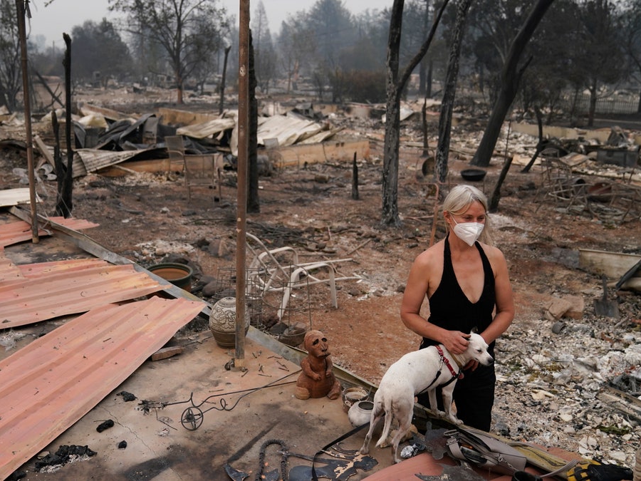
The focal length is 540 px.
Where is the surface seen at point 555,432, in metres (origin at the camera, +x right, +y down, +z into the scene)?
(1.98, 1.62, 4.71)

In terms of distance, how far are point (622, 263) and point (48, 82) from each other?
162ft

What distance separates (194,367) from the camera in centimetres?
414

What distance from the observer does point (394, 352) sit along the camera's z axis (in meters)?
6.22

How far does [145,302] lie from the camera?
5.04 metres

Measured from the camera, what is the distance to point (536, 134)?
80.6 ft

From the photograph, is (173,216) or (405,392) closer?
(405,392)

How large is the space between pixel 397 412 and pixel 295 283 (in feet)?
13.0

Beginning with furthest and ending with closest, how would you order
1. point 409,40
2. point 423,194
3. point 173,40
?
point 409,40
point 173,40
point 423,194

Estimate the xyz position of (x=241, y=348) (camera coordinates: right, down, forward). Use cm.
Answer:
(-60, 83, 409)

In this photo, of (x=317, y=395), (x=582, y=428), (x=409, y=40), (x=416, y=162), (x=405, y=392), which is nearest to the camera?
(x=405, y=392)

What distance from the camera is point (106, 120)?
20.6m

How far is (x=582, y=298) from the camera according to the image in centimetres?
778

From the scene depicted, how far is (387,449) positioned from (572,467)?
3.14 feet

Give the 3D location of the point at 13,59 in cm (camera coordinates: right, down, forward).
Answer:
(-1625, -960, 2735)

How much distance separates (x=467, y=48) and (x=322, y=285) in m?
31.0

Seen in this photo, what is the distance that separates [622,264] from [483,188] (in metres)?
6.58

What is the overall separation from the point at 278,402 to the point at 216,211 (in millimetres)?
8552

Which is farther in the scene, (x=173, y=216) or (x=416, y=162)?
(x=416, y=162)

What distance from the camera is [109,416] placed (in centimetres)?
345

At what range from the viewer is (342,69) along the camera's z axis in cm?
5459

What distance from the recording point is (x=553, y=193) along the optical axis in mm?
13061

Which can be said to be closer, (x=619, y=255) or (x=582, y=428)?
(x=582, y=428)
